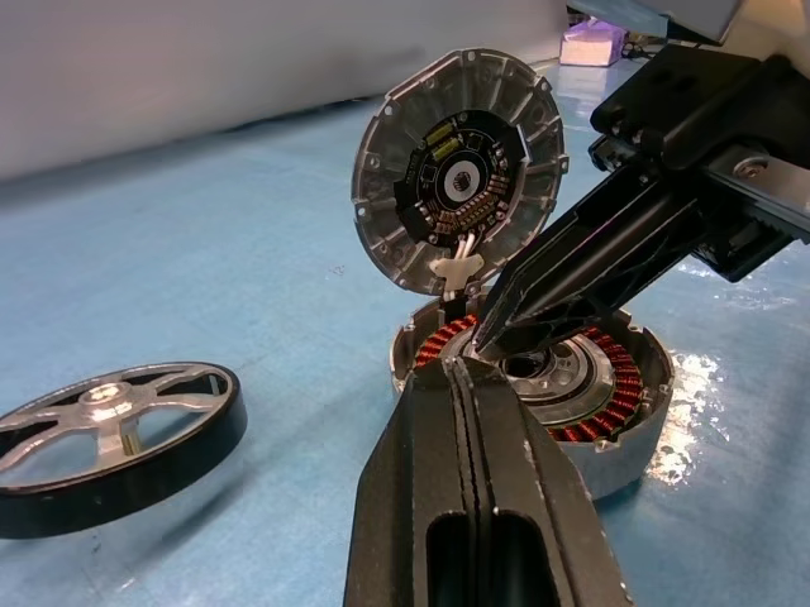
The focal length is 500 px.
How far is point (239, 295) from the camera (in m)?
0.297
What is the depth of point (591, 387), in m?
0.166
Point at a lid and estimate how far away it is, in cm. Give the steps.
Location: (462, 163)
Edge pixels: (368, 253), (547, 82)
Apparent size = sqrt((547 - 368)^2 + (253 - 82)^2) = 248 px
Physical size: about 8.6 cm
Depth = focal length * physical size / apparent size = 500 * 8.6 / 248 = 17.3 cm
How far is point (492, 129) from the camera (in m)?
0.174
